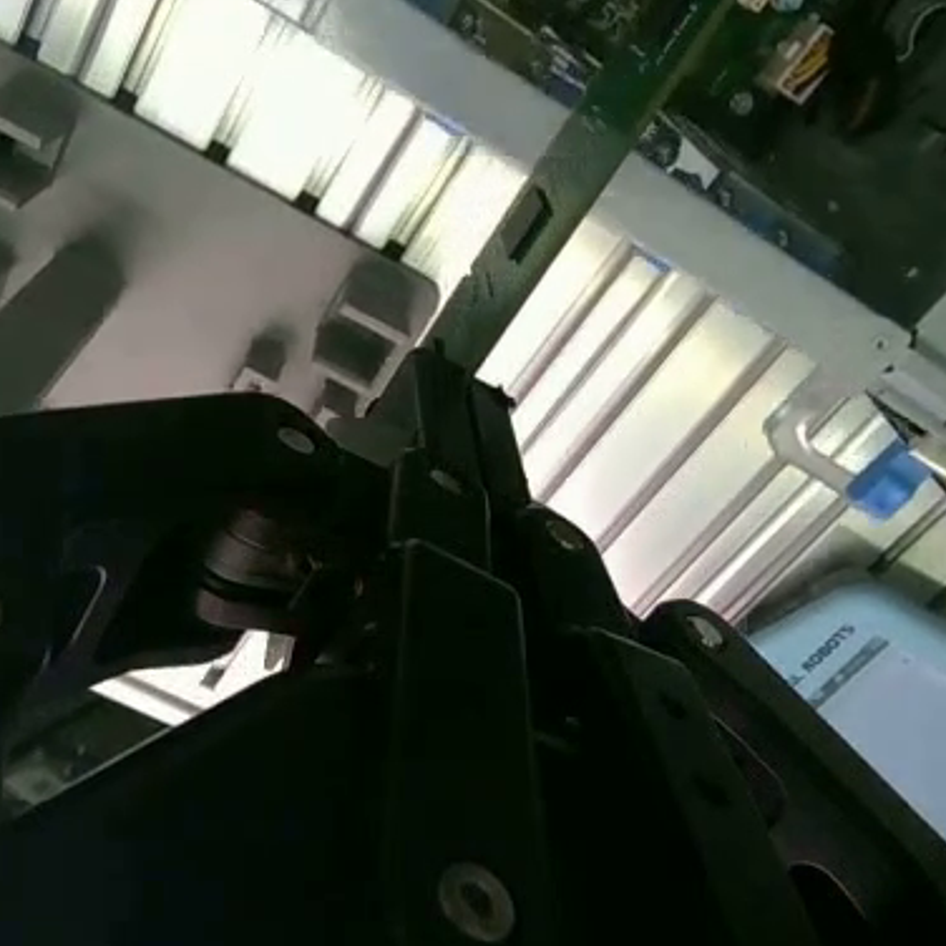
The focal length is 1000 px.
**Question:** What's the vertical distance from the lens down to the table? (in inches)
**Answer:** The camera is at 15 in.

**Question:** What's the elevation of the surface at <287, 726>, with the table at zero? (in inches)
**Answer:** It's 13 in up.

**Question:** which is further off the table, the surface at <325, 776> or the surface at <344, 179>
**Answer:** It's the surface at <325, 776>.

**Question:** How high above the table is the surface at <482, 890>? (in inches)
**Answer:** It's 14 in up.

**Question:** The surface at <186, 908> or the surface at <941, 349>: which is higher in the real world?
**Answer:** The surface at <186, 908> is higher.

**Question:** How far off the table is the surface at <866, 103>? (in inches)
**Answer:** Its height is 3 in.

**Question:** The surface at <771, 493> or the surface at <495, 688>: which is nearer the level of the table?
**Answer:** It's the surface at <771, 493>.

